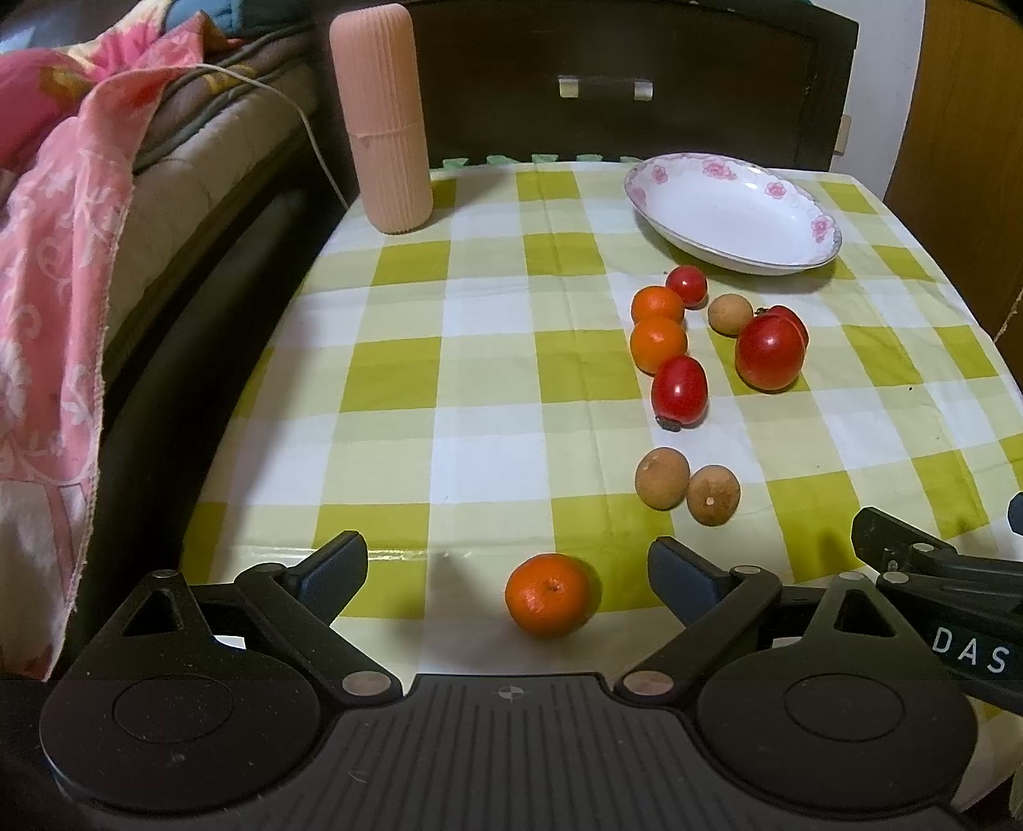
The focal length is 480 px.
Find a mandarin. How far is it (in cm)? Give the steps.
Location: (548, 595)
Endpoints: (505, 599), (591, 592)
Apparent size = √((591 − 505)² + (599 − 592)²) = 86 px
True size ≈ 3.3 cm
Depth = focal length × true size ÷ apparent size = 480 × 3.3 ÷ 86 = 18.4 cm
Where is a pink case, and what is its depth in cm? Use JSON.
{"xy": [387, 122], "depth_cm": 28.2}
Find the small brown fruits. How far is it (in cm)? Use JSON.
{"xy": [662, 478], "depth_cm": 20.6}
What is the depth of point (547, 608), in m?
0.17
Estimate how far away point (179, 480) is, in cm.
21.9
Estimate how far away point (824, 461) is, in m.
0.23
